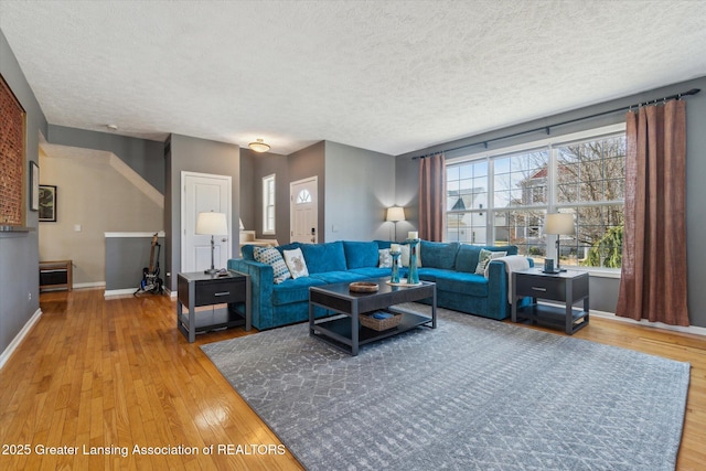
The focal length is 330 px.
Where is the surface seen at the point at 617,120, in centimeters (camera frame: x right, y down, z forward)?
(320, -139, 394)

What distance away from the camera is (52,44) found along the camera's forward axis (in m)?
2.75

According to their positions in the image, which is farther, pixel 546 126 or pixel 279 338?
pixel 546 126

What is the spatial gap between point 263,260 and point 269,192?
4609mm

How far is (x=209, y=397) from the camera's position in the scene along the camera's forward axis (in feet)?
6.89

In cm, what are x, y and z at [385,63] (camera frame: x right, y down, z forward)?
(30, -161, 304)

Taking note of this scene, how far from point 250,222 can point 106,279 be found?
3618 millimetres

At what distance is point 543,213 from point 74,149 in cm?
737

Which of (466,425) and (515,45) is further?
(515,45)

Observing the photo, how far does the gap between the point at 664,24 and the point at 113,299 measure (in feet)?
23.7

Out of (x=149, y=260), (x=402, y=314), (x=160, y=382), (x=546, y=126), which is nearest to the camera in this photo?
(x=160, y=382)

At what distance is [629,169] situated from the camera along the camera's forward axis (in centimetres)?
376

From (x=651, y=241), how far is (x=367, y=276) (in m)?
3.20

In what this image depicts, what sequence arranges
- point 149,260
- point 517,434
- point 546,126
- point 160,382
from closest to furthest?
point 517,434
point 160,382
point 546,126
point 149,260

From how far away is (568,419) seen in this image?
1852 mm

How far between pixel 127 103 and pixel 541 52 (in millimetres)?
4579

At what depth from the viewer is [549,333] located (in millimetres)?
3391

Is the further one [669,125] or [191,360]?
[669,125]

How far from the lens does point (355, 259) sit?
491 cm

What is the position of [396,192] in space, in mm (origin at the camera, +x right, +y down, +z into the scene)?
(909, -897, 6781)

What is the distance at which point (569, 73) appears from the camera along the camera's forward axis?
3238 millimetres

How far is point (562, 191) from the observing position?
4516 mm

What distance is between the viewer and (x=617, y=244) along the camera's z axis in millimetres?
4066
